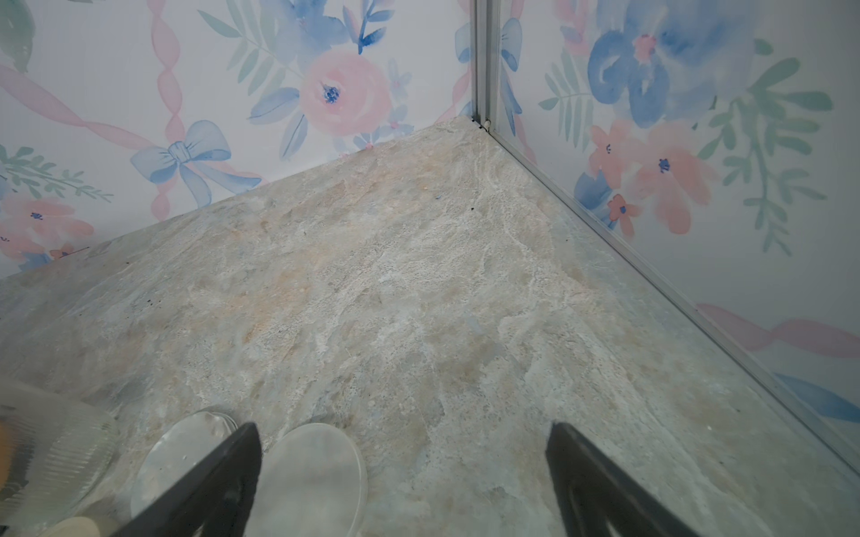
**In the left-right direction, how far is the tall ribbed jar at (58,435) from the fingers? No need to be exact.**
28 centimetres left, roughly.

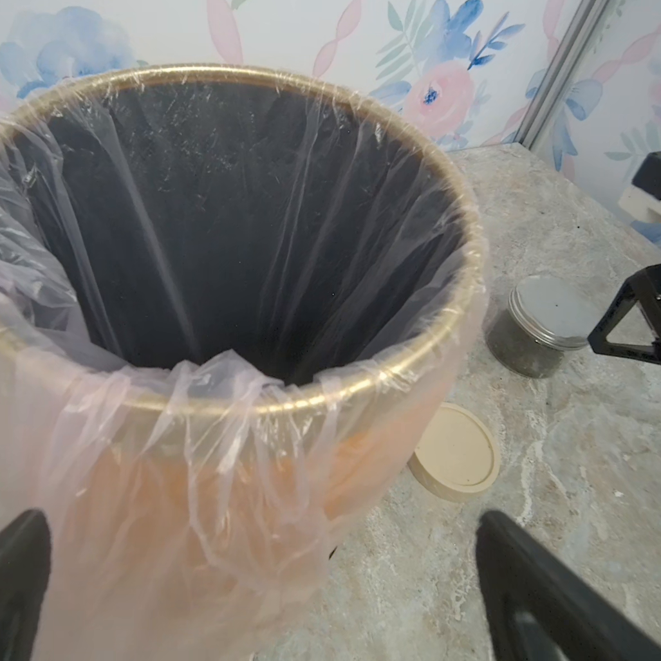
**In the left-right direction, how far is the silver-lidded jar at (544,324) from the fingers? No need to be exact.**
27 centimetres right, roughly.

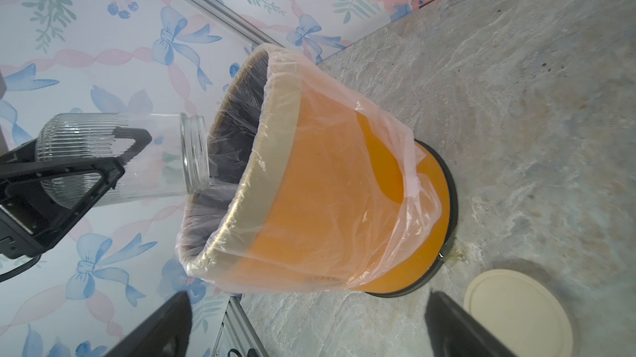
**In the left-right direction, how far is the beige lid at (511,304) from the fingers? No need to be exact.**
19 centimetres right, roughly.

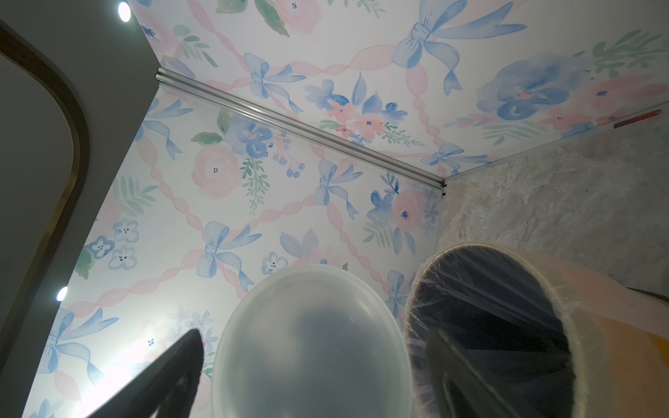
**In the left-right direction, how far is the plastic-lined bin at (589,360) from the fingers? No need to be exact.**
20 centimetres right, roughly.

